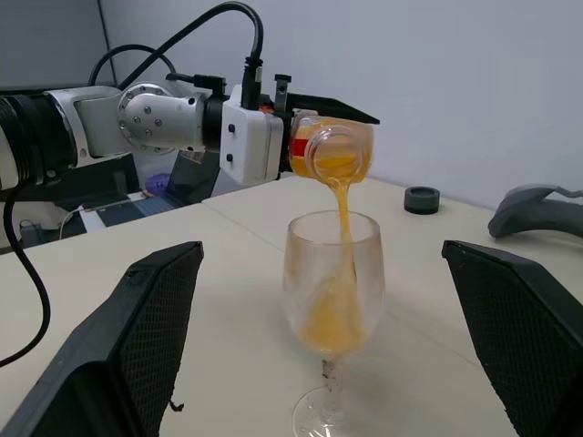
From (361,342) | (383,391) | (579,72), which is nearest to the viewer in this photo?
(361,342)

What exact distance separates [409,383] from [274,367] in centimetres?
12.0

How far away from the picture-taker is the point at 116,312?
64 millimetres

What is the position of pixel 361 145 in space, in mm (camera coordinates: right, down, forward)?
(51, -51, 242)

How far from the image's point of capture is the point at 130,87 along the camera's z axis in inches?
10.84

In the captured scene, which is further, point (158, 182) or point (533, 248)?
point (158, 182)

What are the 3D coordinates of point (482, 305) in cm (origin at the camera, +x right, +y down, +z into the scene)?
(4.6, 2.0, 8.3)

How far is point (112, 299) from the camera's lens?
67mm

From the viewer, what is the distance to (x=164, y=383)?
0.072 m

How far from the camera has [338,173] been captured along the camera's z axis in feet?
0.809

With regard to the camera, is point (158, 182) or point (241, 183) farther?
point (158, 182)

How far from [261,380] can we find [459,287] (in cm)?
26.7

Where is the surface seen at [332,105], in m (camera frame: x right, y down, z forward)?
(0.037, -0.091, 0.283)

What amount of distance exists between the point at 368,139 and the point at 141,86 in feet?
0.561

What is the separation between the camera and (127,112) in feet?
0.879

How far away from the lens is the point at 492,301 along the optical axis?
7.9cm

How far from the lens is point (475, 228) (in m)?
0.566

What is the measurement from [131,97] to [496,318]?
275 millimetres

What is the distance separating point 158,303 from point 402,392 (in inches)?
11.42

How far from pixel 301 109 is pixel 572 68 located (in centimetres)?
47.0

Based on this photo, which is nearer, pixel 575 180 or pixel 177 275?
pixel 177 275

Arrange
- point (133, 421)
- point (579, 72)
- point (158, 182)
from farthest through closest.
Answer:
point (158, 182) → point (579, 72) → point (133, 421)

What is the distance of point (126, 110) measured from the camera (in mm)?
269
